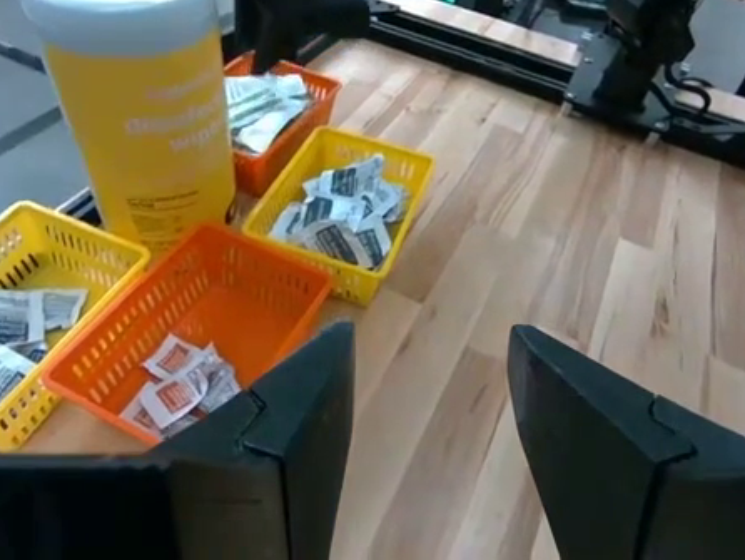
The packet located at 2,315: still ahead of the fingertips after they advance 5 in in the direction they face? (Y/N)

Y.

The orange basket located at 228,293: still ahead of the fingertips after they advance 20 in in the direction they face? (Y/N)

N.

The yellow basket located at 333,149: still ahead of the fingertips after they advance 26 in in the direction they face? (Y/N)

N.

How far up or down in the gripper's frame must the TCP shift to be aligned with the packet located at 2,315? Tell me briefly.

You'd move 103 mm down.

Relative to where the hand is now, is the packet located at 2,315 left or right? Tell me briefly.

The packet located at 2,315 lies to the gripper's left.

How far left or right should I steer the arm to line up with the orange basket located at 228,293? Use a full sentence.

To line the gripper up with the orange basket located at 228,293, it needs to move 134 mm left.

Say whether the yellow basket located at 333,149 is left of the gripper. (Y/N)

Y.

